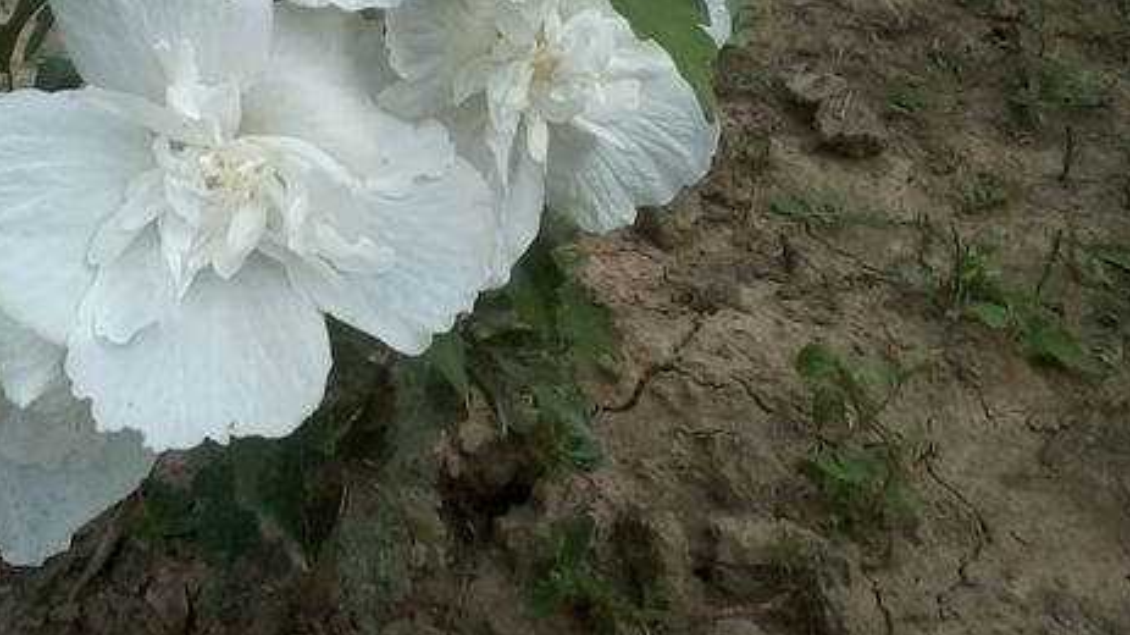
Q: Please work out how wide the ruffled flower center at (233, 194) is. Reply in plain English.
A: The ruffled flower center at (233, 194): about 0.048 m.
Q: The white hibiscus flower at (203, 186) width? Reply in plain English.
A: Around 0.092 m across.
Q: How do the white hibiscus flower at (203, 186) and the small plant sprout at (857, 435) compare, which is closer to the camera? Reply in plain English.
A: Should be the white hibiscus flower.
